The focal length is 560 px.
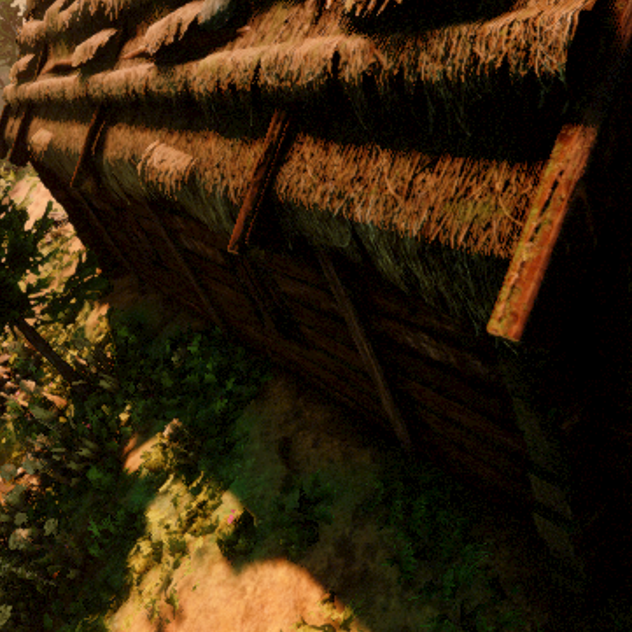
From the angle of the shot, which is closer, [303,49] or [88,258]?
[303,49]

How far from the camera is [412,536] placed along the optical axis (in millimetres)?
5377

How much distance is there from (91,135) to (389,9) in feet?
15.7

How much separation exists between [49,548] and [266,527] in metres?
3.38

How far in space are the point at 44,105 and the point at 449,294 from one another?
29.0 feet

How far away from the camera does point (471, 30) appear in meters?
2.45

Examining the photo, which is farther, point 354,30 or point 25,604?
point 25,604

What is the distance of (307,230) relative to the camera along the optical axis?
12.0ft

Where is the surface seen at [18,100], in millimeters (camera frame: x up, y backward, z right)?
(4254, -10878, -5842)

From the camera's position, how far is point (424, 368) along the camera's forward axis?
4.60 m

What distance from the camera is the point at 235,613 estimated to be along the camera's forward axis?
5527mm

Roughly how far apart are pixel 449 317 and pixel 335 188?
1233mm

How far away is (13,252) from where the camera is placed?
8.37 m

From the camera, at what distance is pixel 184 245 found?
772cm

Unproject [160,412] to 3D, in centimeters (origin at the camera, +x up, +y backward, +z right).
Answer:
(-151, -903, -247)

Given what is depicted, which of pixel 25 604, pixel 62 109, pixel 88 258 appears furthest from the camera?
pixel 88 258

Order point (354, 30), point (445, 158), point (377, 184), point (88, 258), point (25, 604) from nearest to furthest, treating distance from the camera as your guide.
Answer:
point (445, 158) < point (377, 184) < point (354, 30) < point (25, 604) < point (88, 258)

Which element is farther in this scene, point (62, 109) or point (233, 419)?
point (62, 109)

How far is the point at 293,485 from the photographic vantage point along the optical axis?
635cm

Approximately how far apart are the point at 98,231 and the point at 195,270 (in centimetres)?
529

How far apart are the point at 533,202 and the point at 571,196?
17cm

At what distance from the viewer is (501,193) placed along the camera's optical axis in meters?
2.45

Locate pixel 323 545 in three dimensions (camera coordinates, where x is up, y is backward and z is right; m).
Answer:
(-2.27, -5.69, 0.08)
